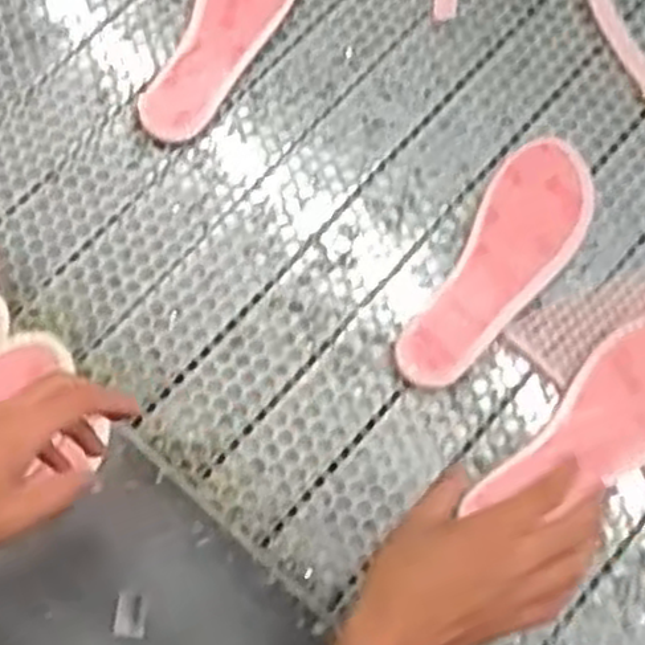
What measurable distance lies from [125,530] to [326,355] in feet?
0.640

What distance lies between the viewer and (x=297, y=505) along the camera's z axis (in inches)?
27.76

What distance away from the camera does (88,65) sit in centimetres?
81.0

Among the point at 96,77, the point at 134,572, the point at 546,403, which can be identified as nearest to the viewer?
the point at 134,572

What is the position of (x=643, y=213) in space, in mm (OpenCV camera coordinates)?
(257, -87, 781)

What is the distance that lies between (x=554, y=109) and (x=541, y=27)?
0.259 feet

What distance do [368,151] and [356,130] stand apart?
0.87 inches

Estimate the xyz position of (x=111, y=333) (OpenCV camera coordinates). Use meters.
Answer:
(-0.161, 0.008, 0.735)

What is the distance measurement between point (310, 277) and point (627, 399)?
0.832ft

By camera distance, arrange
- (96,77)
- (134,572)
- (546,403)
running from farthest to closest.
(96,77), (546,403), (134,572)

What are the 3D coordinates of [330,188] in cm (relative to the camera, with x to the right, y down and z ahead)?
(0.6, -10.9, 78.3)

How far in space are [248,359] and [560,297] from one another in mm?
247

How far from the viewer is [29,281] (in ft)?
2.420

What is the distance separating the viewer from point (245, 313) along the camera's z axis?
0.745 metres

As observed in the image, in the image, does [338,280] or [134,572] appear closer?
[134,572]

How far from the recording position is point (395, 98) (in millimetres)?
807

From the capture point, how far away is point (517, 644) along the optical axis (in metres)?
0.679

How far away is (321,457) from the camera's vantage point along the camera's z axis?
2.337ft

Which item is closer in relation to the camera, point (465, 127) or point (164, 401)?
point (164, 401)

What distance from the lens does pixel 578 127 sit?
800 millimetres

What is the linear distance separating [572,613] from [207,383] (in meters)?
0.312

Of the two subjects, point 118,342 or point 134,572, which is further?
point 118,342

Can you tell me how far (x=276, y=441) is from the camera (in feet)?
2.352
